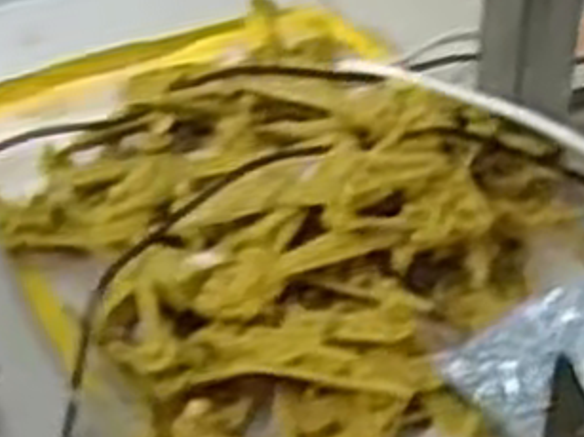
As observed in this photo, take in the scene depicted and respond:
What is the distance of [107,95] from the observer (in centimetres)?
65.1

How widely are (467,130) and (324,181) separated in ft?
0.259

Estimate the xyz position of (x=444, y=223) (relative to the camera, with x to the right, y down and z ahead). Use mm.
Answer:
(52, 1, 517)

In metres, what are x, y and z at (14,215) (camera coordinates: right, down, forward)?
(-0.107, -0.001, 0.578)

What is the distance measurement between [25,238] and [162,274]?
0.078 metres

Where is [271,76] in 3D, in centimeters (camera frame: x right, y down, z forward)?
(-0.9, -5.8, 61.0)

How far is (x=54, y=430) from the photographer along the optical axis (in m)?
0.517

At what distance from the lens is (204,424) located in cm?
48.8

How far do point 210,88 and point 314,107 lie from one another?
0.044 m

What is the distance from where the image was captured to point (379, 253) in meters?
0.537

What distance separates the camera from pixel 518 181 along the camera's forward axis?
59.5cm

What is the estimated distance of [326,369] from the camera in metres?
0.497

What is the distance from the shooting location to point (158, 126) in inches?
23.88

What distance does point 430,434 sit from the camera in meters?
0.499

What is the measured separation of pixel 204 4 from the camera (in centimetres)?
71.0

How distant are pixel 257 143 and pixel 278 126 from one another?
0.42 inches

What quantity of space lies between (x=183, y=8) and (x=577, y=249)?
0.776 ft
